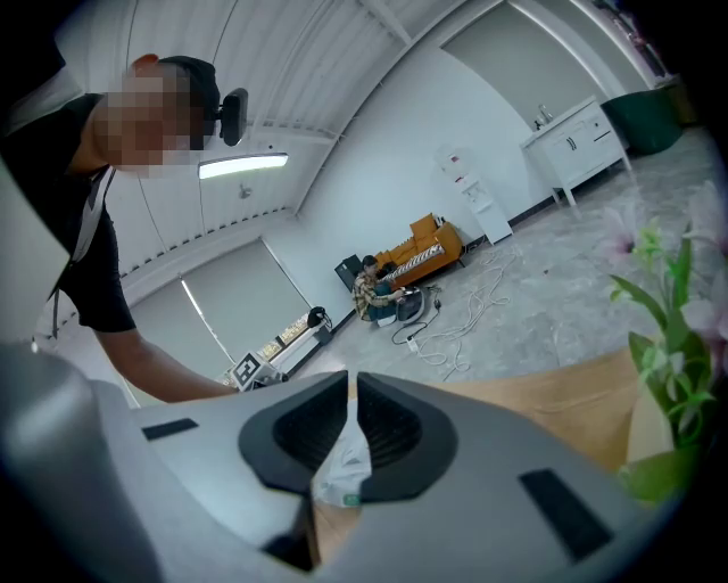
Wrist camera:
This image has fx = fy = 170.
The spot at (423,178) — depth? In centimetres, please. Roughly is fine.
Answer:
About 214 cm from the camera.
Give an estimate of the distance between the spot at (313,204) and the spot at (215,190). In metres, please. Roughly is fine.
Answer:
That's roughly 2.02 m.
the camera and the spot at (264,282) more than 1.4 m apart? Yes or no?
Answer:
yes
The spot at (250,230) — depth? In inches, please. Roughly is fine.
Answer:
124 in.
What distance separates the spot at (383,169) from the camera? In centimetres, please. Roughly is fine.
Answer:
The spot at (383,169) sits about 239 cm away.
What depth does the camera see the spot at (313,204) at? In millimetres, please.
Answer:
I'd estimate 3530 mm.
